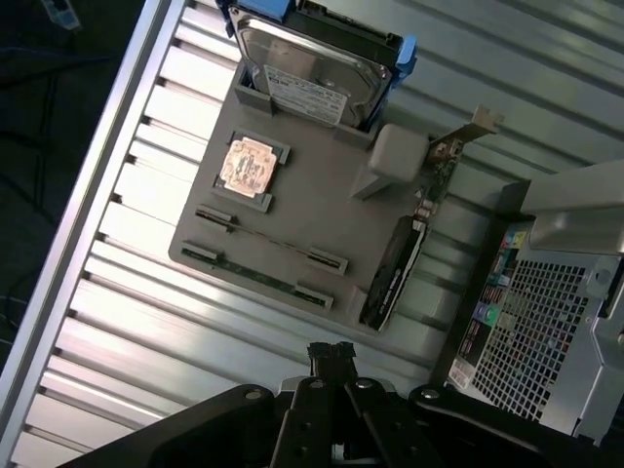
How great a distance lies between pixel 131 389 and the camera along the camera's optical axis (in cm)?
37.0

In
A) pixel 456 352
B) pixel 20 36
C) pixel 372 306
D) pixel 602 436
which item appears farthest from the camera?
pixel 20 36

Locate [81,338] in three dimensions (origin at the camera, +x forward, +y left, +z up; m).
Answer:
(0.369, 0.222, -0.097)

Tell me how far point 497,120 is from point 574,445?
0.21 metres

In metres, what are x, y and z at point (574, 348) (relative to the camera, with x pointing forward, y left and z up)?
(0.225, -0.156, -0.065)

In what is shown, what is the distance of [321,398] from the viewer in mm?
99

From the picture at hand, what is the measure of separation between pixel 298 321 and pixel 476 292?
0.17 meters

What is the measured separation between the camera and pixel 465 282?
37.2cm

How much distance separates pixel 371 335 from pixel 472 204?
161 mm

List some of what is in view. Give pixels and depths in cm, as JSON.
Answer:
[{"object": "grey moulded tray", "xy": [312, 204], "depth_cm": 35.9}]

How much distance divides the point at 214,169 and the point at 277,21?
0.560 ft

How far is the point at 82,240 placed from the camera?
0.37 m

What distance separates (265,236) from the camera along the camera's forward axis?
356 mm

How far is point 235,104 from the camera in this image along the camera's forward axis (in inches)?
14.08

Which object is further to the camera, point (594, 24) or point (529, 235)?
point (594, 24)

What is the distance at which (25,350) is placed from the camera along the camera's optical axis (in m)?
0.37

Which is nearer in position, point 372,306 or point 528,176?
point 372,306

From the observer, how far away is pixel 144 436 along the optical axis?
0.08m
